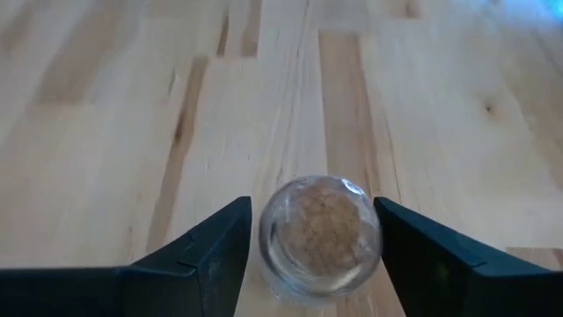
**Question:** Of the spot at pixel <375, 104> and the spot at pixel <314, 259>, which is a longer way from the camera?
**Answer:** The spot at pixel <375, 104>

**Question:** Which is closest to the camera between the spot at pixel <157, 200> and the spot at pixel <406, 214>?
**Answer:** The spot at pixel <406, 214>

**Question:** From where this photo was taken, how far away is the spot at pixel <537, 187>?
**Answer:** 6.2 inches

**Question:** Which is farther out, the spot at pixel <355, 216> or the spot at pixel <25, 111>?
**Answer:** The spot at pixel <25, 111>

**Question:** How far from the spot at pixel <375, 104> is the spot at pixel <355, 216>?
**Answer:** 4.6 inches

